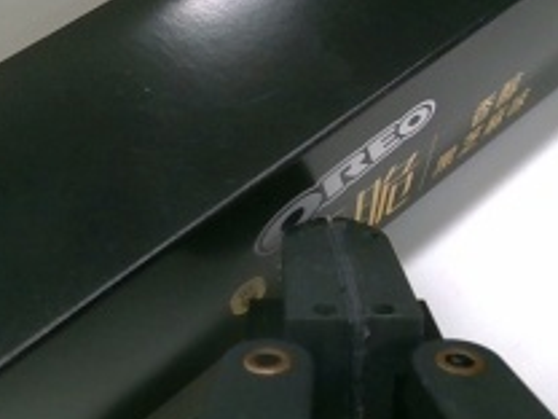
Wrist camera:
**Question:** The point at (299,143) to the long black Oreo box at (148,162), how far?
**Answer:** 2.1cm

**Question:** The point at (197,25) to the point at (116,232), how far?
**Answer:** 3.6cm

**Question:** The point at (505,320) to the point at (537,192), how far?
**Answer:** 3.6cm

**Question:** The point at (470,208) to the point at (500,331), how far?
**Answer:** 3.1cm

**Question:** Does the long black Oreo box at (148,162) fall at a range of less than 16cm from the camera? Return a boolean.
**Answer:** True

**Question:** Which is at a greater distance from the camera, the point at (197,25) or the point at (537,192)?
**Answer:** The point at (537,192)

